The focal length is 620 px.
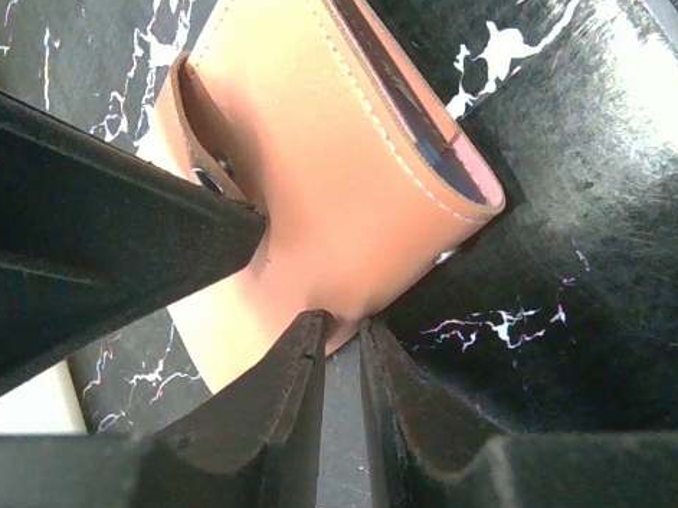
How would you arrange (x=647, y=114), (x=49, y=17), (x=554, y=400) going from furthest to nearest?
(x=49, y=17) → (x=554, y=400) → (x=647, y=114)

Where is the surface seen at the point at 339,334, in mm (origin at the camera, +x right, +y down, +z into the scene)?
(0, 18, 143)

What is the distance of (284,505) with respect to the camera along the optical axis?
0.070 meters

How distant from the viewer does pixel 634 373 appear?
0.111 m

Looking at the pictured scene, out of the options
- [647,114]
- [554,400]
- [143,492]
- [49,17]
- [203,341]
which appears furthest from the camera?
[49,17]

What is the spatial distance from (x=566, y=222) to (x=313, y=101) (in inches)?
2.17

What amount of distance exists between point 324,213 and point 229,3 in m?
0.052

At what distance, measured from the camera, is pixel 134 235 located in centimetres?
12.1

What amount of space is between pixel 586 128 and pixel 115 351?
0.206 metres

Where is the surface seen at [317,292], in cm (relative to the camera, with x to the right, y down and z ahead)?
(-0.5, 0.9, 13.9)

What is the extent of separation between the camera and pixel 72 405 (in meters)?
0.278

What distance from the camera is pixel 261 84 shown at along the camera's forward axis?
13.6cm

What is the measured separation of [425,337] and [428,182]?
1.71 inches

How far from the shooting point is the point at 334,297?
13.6 cm

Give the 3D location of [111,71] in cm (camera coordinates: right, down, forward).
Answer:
(-7.5, -6.0, 20.6)

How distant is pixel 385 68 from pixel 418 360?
0.066m

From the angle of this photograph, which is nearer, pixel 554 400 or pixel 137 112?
pixel 554 400

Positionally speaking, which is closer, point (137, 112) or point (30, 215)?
point (30, 215)

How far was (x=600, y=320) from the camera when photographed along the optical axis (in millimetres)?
113

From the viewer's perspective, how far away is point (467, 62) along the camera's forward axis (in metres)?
0.120

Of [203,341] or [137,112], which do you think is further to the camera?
[137,112]

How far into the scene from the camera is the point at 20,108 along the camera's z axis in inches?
3.80
